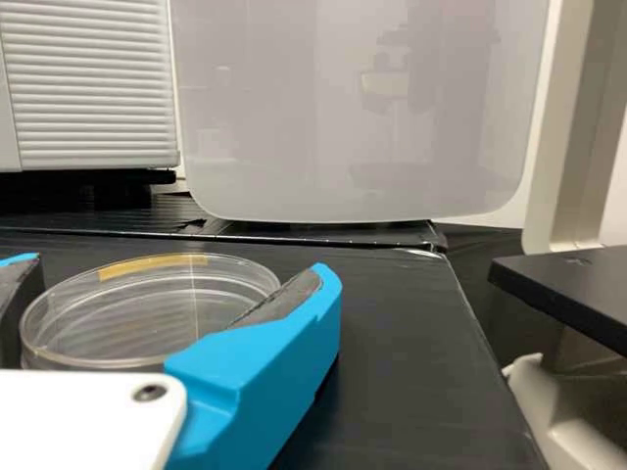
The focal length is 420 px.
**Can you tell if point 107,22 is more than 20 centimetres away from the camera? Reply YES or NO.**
YES

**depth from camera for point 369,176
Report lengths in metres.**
0.285 metres

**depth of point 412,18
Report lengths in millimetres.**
255 millimetres

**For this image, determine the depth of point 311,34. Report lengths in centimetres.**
25.7 centimetres

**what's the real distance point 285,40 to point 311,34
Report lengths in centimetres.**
1.6 centimetres

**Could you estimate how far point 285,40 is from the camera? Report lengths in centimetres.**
25.8 centimetres

